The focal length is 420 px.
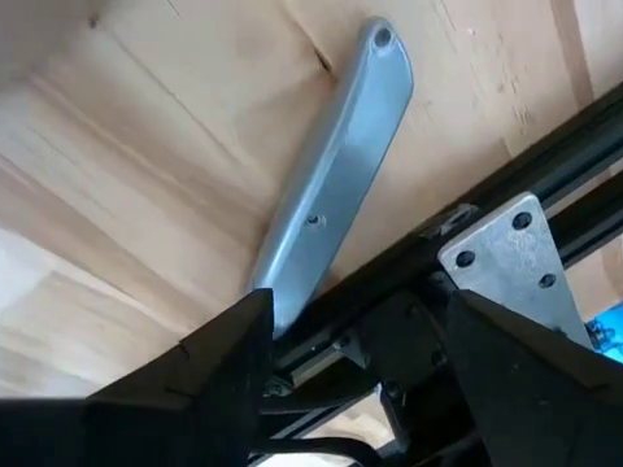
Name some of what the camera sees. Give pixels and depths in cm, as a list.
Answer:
- grey metal bar (338, 195): 17.5 cm
- metal bracket (500, 253): 19.9 cm

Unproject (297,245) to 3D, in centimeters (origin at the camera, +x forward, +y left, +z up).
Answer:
(18.3, 0.6, -0.5)

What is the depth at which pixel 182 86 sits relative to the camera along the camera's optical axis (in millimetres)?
146

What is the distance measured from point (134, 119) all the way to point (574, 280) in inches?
10.76

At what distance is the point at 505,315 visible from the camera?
86 millimetres

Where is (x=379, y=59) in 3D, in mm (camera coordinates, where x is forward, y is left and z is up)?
(149, -24, 62)

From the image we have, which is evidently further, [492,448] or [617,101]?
[617,101]

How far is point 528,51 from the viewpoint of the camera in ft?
0.55

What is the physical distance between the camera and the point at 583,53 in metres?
0.17

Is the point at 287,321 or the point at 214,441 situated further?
the point at 287,321

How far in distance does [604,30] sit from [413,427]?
17.9 cm

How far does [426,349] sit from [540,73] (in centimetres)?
12.6

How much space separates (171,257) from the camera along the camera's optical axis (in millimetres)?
187

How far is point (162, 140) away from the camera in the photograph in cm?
15.6

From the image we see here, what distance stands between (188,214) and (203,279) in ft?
0.12

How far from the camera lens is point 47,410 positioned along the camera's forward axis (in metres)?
0.04

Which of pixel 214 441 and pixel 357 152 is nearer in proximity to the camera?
pixel 214 441

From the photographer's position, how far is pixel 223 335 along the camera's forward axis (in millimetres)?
78
